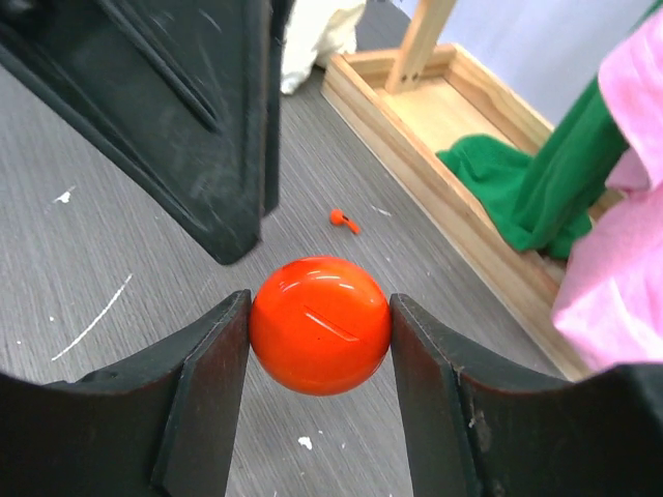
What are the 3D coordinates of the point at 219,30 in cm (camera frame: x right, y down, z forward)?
(-2.4, -5.1, 9.2)

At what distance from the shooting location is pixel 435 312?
37.2cm

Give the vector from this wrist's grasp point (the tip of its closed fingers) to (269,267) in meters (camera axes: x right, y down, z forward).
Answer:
(-0.046, -0.005, 0.204)

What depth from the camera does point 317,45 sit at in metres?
0.471

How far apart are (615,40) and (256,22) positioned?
60.9 centimetres

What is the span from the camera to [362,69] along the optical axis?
1.662 feet

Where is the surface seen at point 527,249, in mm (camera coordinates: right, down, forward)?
(176, -4, 352)

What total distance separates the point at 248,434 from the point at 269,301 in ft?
0.587

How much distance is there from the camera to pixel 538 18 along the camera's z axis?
57.8 centimetres

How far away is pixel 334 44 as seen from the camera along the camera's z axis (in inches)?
19.38

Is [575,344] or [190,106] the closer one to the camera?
[190,106]

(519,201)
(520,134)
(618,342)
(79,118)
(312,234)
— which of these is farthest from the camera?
(520,134)

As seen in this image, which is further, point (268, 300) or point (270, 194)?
point (270, 194)

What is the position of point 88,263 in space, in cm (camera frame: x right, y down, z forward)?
(-18.4, 0.8, 31.3)

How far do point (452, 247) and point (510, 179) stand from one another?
0.144m

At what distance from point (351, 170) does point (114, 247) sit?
0.252 meters

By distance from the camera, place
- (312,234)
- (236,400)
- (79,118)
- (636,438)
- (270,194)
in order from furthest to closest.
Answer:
(312,234), (270,194), (236,400), (79,118), (636,438)

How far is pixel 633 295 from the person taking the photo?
1.169ft

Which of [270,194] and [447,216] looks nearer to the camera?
[270,194]

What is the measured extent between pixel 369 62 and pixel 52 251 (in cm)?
40.4

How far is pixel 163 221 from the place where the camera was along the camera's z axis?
35.2 centimetres

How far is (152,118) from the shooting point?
97 mm

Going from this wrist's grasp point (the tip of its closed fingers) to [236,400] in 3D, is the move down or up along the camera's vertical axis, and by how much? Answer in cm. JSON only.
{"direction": "down", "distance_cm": 2.8}

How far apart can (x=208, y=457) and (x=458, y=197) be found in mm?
356

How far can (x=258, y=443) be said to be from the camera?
0.892 feet

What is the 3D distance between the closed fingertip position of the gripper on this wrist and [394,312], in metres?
0.029

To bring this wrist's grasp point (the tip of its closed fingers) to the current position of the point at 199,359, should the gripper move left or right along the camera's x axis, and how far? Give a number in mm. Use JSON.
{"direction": "left", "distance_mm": 26}
